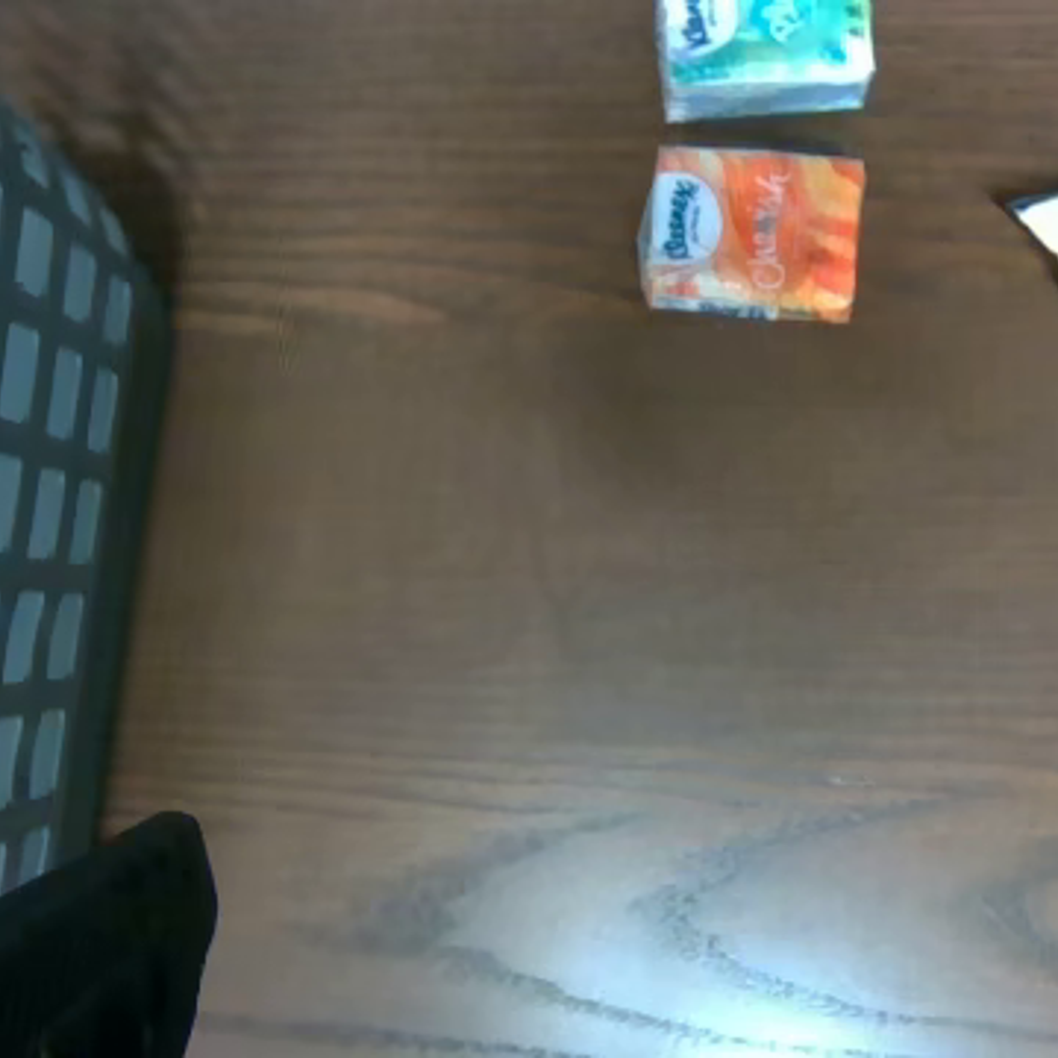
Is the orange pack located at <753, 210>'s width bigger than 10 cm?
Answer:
No
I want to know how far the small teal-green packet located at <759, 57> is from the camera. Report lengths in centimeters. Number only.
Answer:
33.3
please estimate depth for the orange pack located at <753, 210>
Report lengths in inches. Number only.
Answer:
12.9
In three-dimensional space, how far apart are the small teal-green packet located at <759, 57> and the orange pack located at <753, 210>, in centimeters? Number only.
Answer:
5.6
